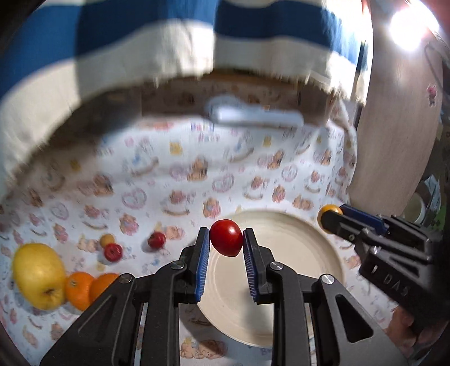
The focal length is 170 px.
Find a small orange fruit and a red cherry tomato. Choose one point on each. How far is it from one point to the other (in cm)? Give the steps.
Small orange fruit: at (100, 283), depth ≈ 11.8 cm
Red cherry tomato: at (225, 234), depth ≈ 11.4 cm
Offset in the image plane ≈ 13.8 cm
Depth offset = 11.8 - 11.4 = 0.4 cm
Total distance = √(offset in the image plane² + depth offset²) = √(13.8² + 0.4²) = 13.8 cm
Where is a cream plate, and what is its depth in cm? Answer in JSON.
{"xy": [296, 244], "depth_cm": 22.7}
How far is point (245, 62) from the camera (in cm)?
20.6
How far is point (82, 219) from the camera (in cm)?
18.8
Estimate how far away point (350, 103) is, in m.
0.289
